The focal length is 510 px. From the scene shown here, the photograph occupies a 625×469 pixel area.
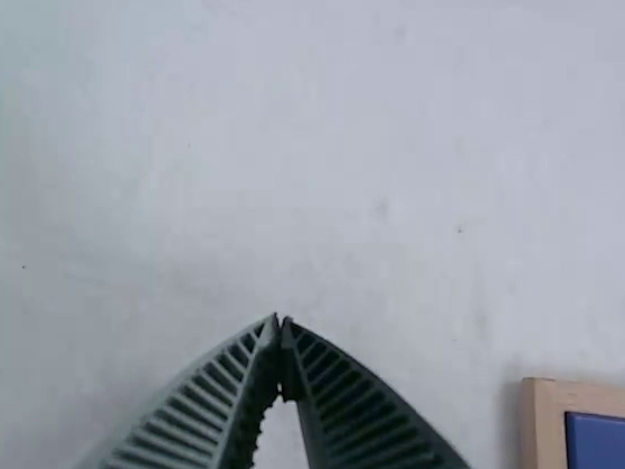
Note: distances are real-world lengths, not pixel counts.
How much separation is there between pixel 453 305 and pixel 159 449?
108 mm

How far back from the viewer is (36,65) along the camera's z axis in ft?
0.55

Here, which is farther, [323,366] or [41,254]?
[41,254]

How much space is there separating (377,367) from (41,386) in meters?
0.10

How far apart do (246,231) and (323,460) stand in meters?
0.09

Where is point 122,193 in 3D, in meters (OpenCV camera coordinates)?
(-0.061, -0.013, 0.161)

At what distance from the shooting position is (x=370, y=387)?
4.13 inches

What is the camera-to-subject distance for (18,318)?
0.487ft

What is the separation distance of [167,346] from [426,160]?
105 mm

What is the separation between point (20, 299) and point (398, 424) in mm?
117

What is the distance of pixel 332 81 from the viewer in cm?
18.0

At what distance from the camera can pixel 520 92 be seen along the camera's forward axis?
0.621ft

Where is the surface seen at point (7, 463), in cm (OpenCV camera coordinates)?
(-8.5, 6.4, 13.9)

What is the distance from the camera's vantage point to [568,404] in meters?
0.15

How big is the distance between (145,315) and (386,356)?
0.247 feet

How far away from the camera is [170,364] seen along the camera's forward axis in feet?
0.50

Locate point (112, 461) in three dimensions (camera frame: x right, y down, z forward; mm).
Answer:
(-34, 38, 85)

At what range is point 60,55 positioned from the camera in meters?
0.17

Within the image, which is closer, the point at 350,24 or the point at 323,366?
the point at 323,366

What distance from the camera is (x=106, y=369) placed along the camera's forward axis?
0.487 feet

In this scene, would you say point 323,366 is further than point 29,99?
No
